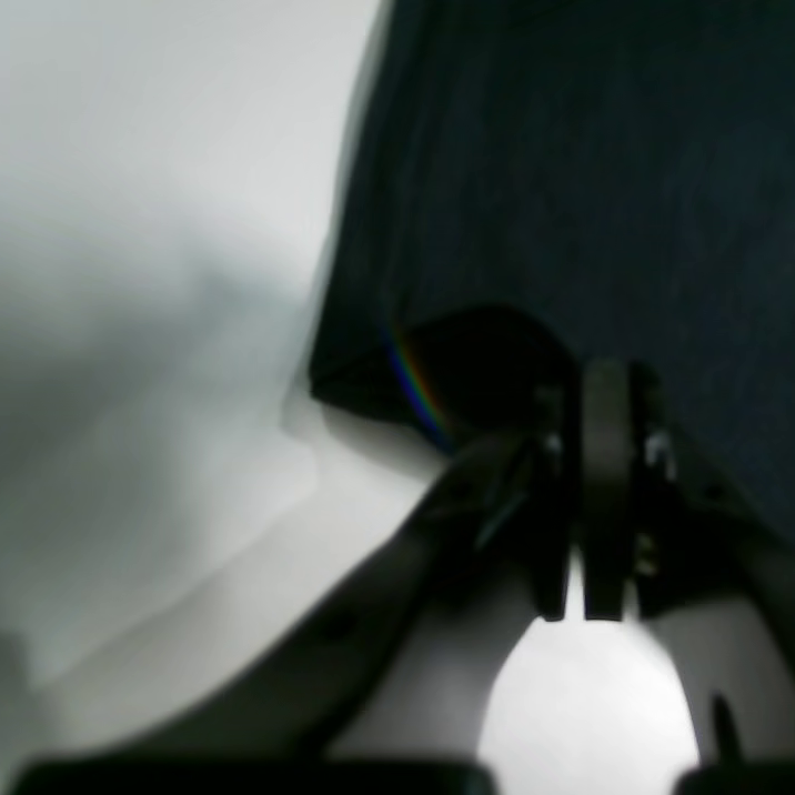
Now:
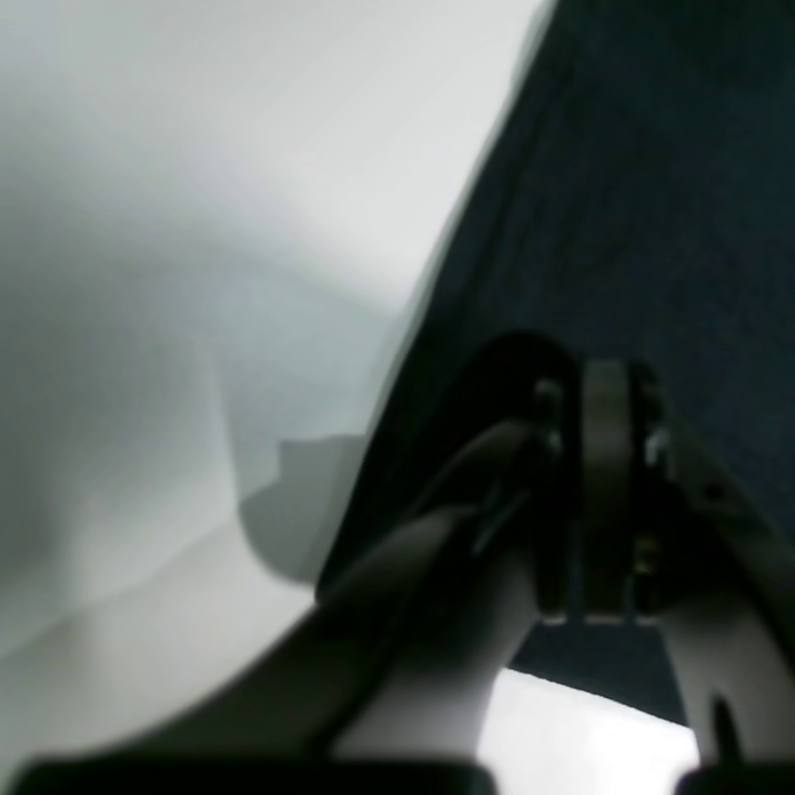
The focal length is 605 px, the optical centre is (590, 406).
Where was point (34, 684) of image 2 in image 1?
[89, 402]
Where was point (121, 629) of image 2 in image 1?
[159, 352]
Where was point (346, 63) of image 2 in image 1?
out of view
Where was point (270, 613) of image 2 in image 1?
[296, 335]
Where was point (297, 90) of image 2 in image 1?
out of view
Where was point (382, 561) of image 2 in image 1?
on the gripper
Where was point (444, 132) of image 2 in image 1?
out of view
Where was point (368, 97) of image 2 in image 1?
out of view
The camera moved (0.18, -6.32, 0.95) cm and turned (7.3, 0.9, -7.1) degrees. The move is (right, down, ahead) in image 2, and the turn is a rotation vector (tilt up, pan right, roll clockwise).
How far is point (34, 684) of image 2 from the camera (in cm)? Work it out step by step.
In image 1: (89, 402)
Lens distortion: too large to triangulate
Estimated depth ≈ 14.0 cm
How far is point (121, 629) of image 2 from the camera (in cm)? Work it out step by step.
In image 1: (159, 352)
Lens distortion: small
With the camera's turn undone = (159, 352) rotated by (-7.3, -0.9, 7.1) degrees = (154, 375)
Shift in y = 375 - 629 = -254 px
Pixels from centre = 375 - 406 = -31 px
Depth = (focal length · move down - pixels from centre · move ahead) / shift = (605 · (-6.32) - (-31) · 0.95) / (-254) = (-3823.6 - (-29.45)) / (-254) = -3794.15 / (-254) = 14.9 cm
